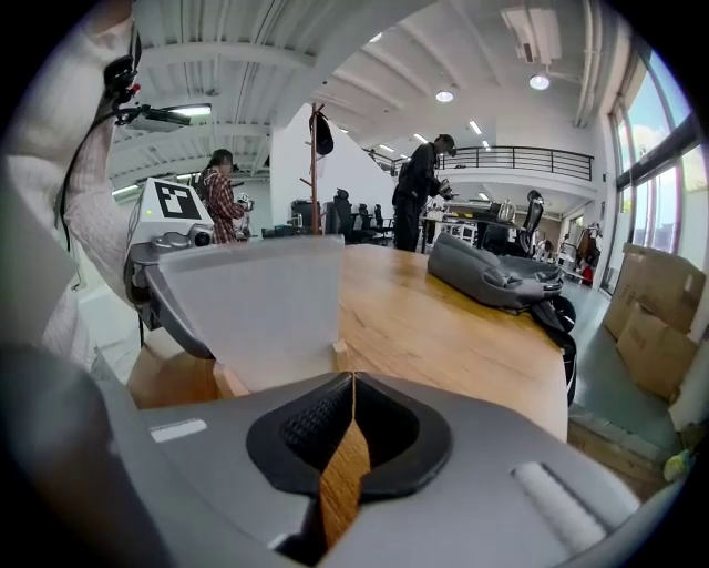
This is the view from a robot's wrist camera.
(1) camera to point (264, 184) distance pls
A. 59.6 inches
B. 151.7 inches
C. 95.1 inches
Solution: B.
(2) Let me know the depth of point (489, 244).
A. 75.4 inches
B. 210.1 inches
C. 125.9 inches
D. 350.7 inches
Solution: A.
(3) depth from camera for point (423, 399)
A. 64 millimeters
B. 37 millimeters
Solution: A.
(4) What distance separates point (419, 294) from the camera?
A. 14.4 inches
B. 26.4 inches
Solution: A.
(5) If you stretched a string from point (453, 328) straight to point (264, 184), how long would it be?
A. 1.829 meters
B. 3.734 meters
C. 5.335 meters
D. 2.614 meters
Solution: C.
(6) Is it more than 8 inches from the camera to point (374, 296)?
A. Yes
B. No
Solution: A.
